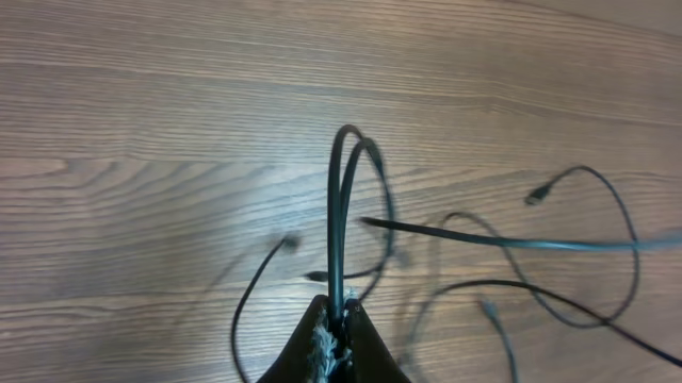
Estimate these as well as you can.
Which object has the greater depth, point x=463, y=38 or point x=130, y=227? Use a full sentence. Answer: Of point x=463, y=38 and point x=130, y=227, the one sitting further away is point x=463, y=38.
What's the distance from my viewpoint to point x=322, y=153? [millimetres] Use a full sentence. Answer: The distance between the camera and point x=322, y=153 comes out to 388 mm.
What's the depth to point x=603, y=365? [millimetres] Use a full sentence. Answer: Along the camera's viewing axis, point x=603, y=365 is 480 mm out.
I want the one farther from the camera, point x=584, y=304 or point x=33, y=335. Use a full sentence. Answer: Of point x=584, y=304 and point x=33, y=335, the one farther from the camera is point x=584, y=304.
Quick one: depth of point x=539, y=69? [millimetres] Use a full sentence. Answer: The distance between the camera and point x=539, y=69 comes out to 514 mm.
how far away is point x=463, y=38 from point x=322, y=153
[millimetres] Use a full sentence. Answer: The distance separating point x=322, y=153 and point x=463, y=38 is roughly 267 mm.
